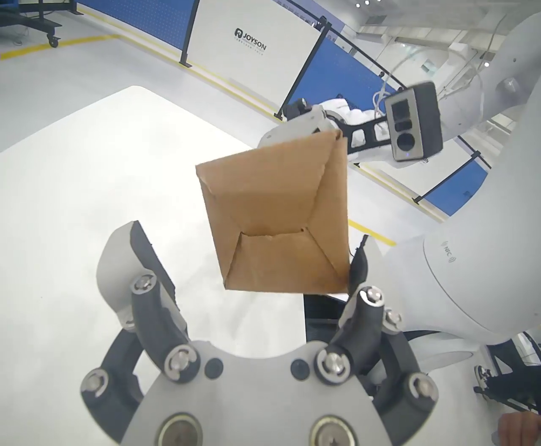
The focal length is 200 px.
Prompt: Width across the small brown cardboard carton, please. (Unit: centimeters) Round it. Return JSON.
Response: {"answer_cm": 8}

Prompt: What distance separates the small brown cardboard carton from the camera (centimeters)? Round it. Return JSON.
Response: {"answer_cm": 11}

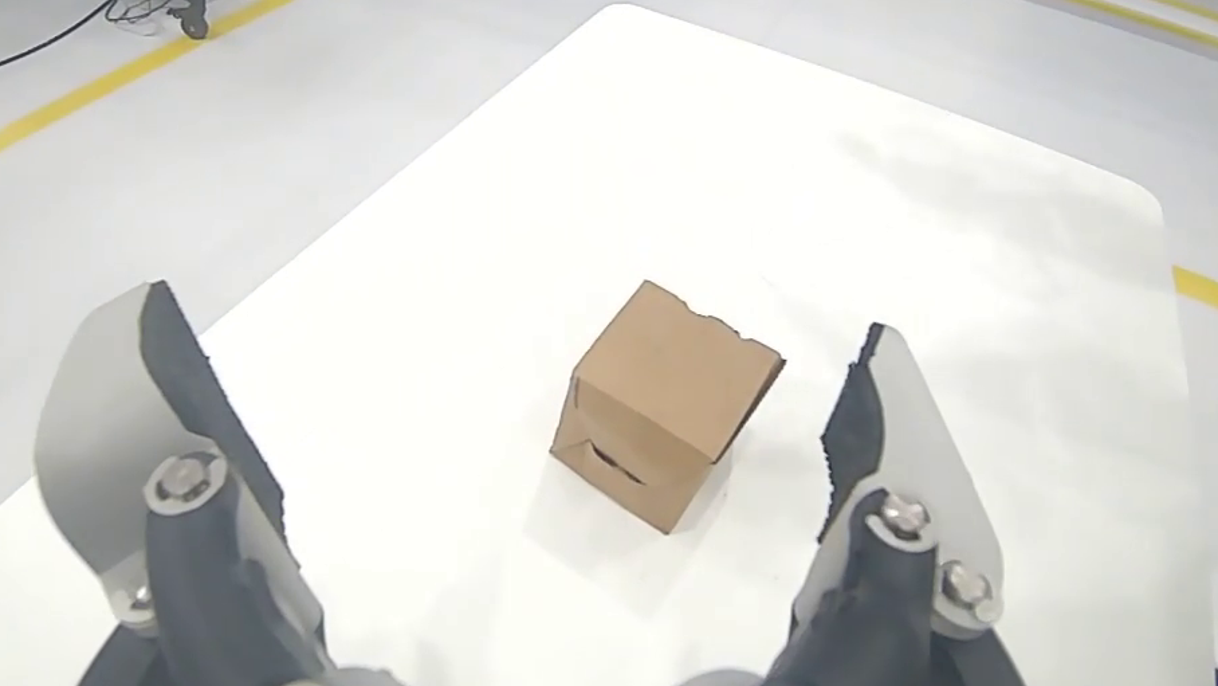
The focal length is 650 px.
Prompt: Width across the brown carton located at (667, 383), please. (Unit: centimeters) Round it. Return JSON.
Response: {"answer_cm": 8}

Prompt: What distance separates the brown carton located at (667, 383) from the camera (centimeters)? Round it. Return JSON.
Response: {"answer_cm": 31}

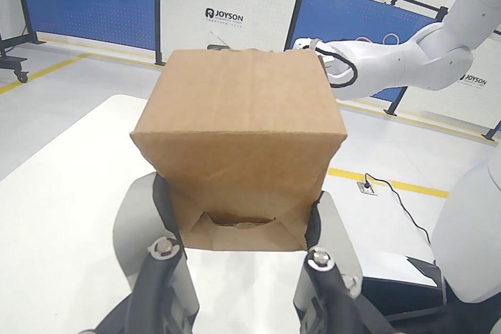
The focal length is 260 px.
Prompt: What distance separates the small brown cardboard carton located at (244, 132) from the camera (centimeters)? Round it. Return JSON.
Response: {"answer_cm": 9}

